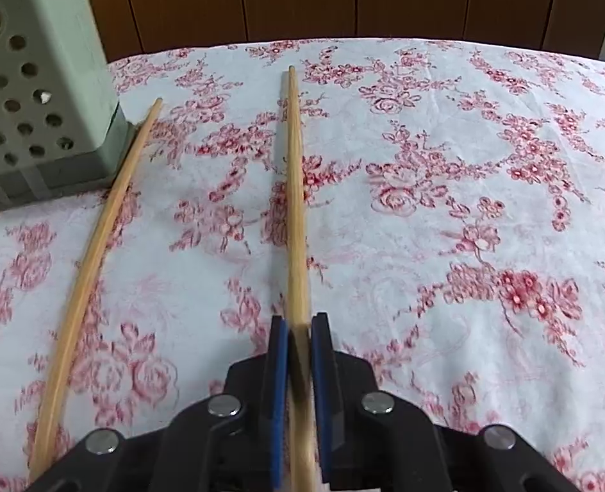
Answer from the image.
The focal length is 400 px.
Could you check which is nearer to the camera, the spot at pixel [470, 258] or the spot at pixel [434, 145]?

The spot at pixel [470, 258].

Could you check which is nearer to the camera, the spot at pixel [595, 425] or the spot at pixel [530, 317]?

The spot at pixel [595, 425].

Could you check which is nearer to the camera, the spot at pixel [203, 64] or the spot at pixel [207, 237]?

The spot at pixel [207, 237].

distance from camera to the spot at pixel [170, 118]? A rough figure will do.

21 centimetres.

